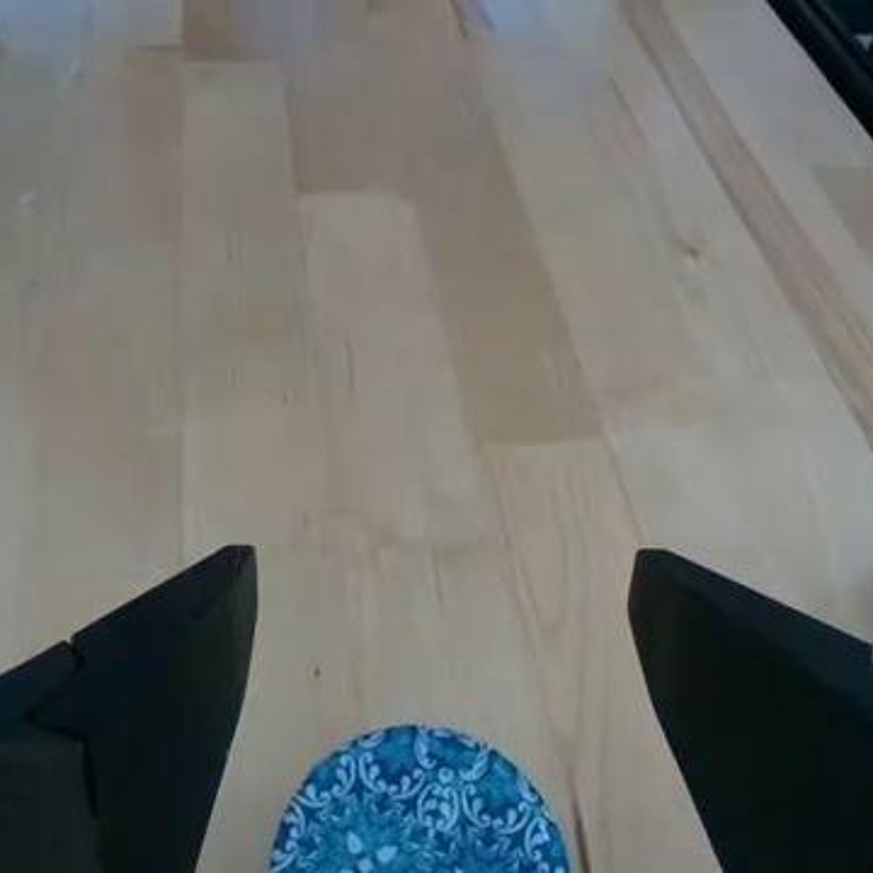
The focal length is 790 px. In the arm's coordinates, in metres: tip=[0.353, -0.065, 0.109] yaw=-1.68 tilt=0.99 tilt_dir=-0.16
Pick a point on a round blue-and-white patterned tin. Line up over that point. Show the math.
Round blue-and-white patterned tin: pixel (423, 801)
Spot straight below the gripper: (391, 744)
Gap right in the picture ≈ 0.006 m
Gap up in the picture ≈ -0.011 m
Picture right, in the arm's axes = (cos(yaw), sin(yaw)) = (cos(-1.68), sin(-1.68)) = (-0.109, -0.994)
Picture up, in the arm's axes = (-sin(yaw), cos(yaw)) = (0.994, -0.109)
Move = gap right × picture right + gap up × picture up = 0.006 × (-0.109, -0.994) + (-0.011) × (0.994, -0.109) = (-0.012, -0.005) m
Goal = tip + move = (0.353, -0.065) + (-0.012, -0.005) = (0.341, -0.070) m
Length of the move = √((-0.012)² + (-0.005)²) = 0.013 m
Lined up to begin with (within 0.02 m)? 0.013 < 0.02, so yes
